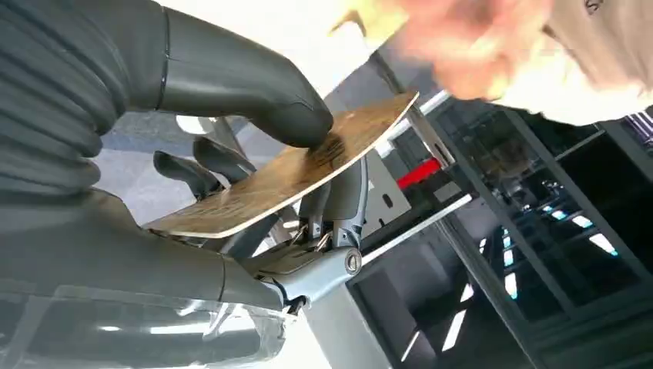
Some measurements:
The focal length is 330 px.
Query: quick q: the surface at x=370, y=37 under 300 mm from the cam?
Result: no
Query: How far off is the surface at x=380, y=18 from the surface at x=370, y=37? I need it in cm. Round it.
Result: 3 cm
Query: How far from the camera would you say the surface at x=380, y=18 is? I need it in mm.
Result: 522 mm
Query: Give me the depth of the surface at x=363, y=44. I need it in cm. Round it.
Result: 53 cm
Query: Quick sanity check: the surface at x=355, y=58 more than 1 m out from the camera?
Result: no
